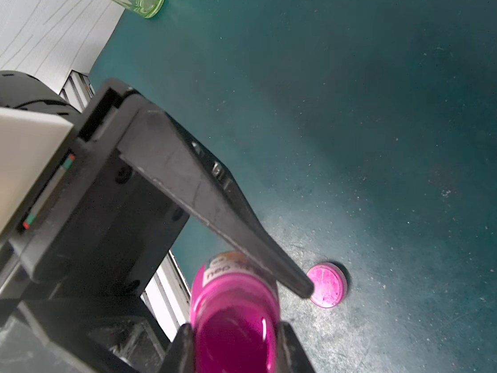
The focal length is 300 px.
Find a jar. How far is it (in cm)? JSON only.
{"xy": [235, 353], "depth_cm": 8.8}
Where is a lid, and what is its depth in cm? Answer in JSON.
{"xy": [330, 285], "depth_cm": 25.4}
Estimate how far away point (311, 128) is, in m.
0.290
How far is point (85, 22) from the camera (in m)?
0.512
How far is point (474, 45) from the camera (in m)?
0.226
